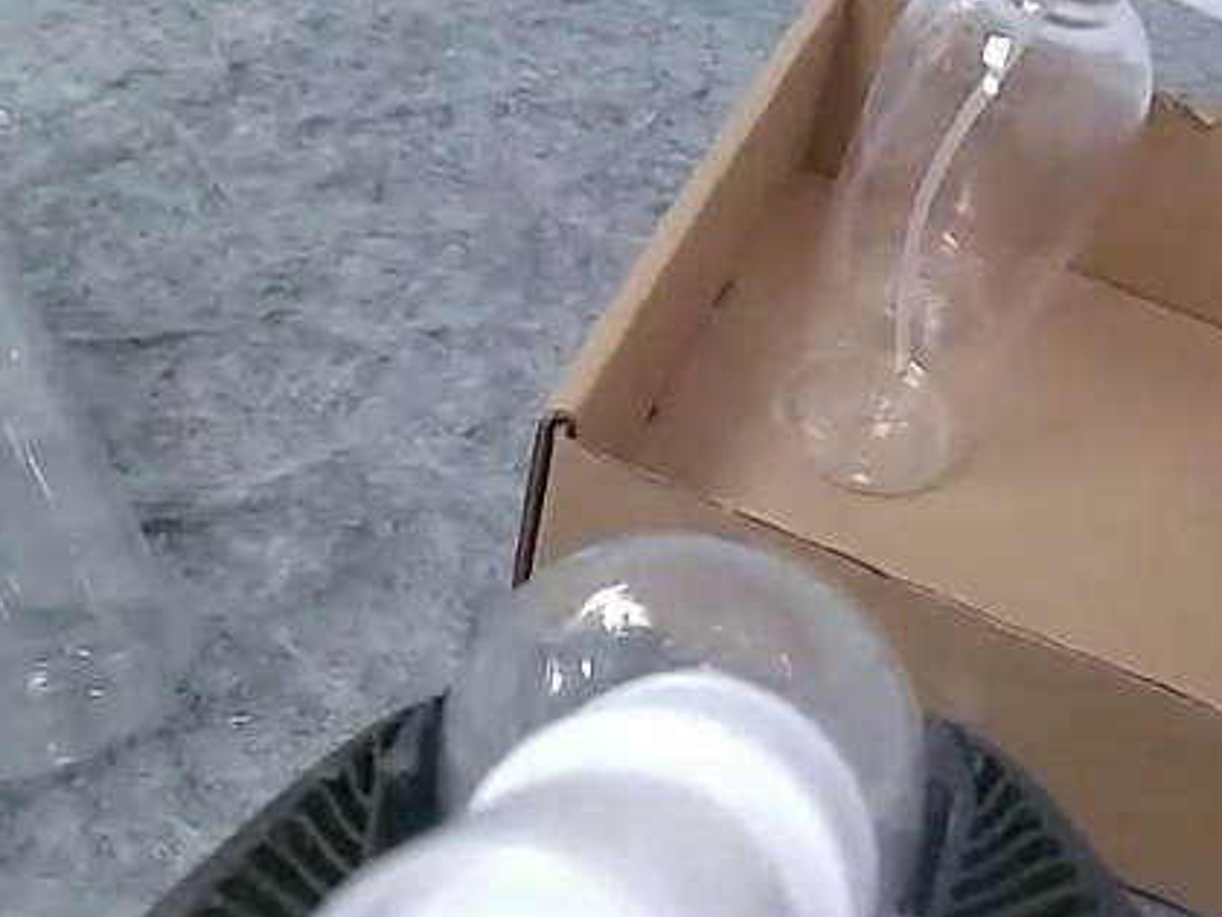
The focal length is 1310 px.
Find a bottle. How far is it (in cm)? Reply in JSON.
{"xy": [1008, 106], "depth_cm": 20.1}
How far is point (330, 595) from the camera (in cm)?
22.6
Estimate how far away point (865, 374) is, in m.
0.27
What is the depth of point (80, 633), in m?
0.21
